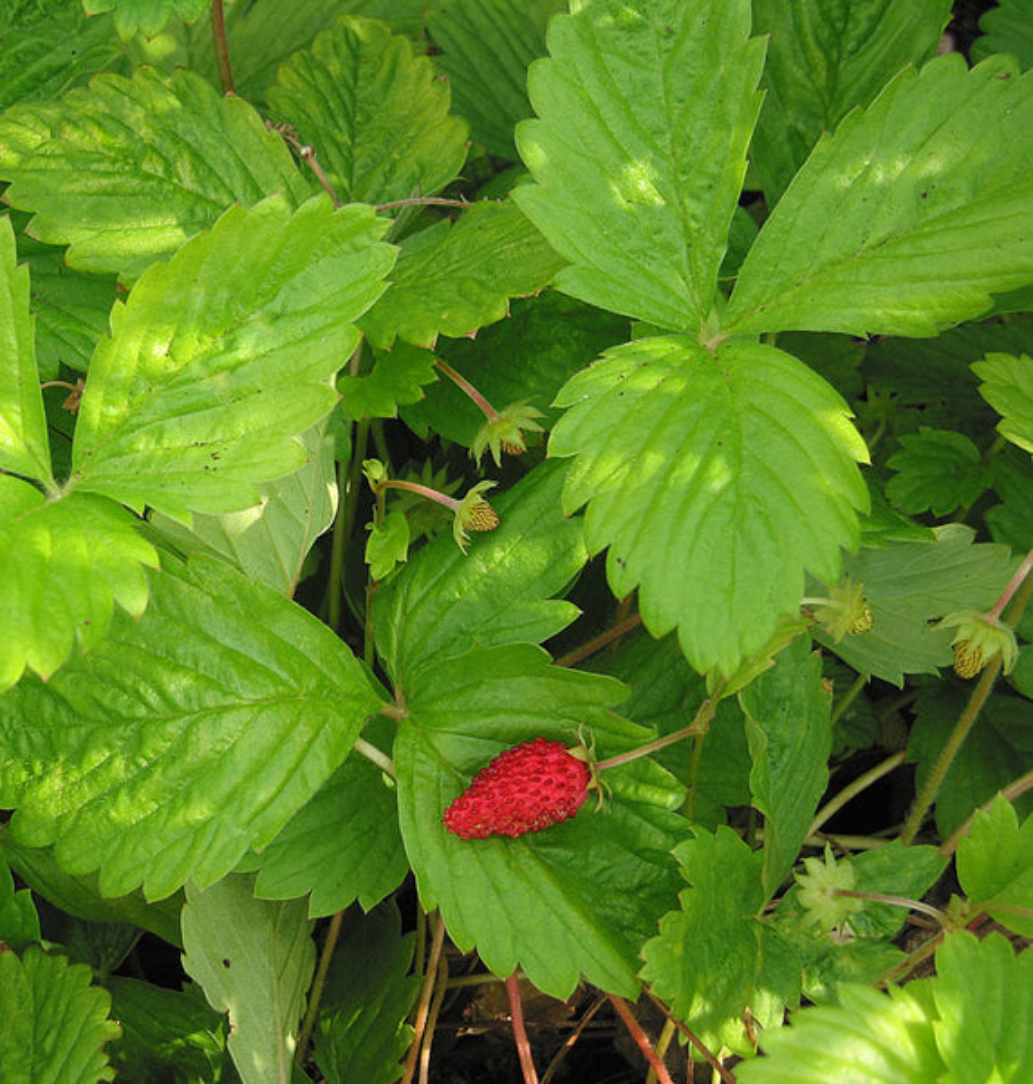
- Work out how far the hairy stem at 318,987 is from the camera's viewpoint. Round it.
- Maybe 24 cm.
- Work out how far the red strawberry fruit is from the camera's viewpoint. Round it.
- Maybe 20 cm.
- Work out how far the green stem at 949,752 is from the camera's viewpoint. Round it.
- Maybe 24 cm.
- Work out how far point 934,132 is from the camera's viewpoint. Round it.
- Maybe 22 cm.
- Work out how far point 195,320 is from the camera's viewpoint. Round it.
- Maybe 21 cm.
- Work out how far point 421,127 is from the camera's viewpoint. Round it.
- Maybe 25 cm.
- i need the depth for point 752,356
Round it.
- The depth is 21 cm.
